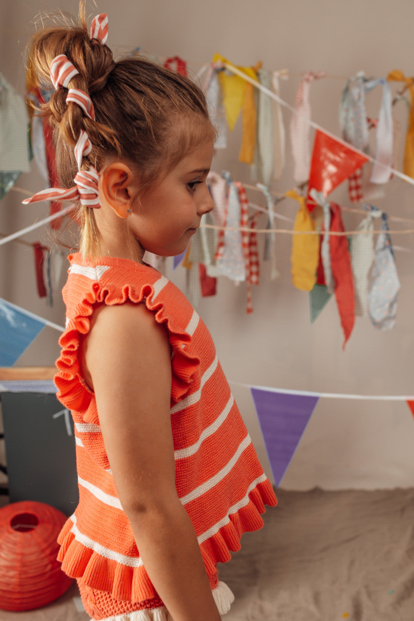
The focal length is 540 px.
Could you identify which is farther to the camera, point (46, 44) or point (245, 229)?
point (245, 229)

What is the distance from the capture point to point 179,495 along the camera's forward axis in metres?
0.56

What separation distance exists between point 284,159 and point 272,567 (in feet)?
4.76

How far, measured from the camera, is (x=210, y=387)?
1.96ft

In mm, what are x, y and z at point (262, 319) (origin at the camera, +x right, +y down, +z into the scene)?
(223, 36, 2193)

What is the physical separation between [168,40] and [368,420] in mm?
1689

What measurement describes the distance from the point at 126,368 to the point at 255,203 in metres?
1.68

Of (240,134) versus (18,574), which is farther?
(240,134)

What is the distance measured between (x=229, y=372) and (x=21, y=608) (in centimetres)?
110

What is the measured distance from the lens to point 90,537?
0.58 m

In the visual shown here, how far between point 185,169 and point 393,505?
6.22 ft

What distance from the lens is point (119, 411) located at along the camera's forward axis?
460mm

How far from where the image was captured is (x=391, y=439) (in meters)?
2.22

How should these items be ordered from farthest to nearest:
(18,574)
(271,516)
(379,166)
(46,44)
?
(271,516)
(379,166)
(18,574)
(46,44)

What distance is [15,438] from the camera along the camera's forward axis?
1674 mm

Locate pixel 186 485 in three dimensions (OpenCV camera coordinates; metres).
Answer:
(-0.02, 0.18, 0.56)

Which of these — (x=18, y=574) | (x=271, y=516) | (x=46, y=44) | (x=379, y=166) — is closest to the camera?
(x=46, y=44)

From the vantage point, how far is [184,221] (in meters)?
0.56

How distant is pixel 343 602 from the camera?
5.16 feet

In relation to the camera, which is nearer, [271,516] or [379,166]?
[379,166]

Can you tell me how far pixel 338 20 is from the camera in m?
2.00

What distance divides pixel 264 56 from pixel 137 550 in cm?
194

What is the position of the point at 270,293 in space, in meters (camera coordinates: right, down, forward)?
(0.25, -0.07, 2.18)
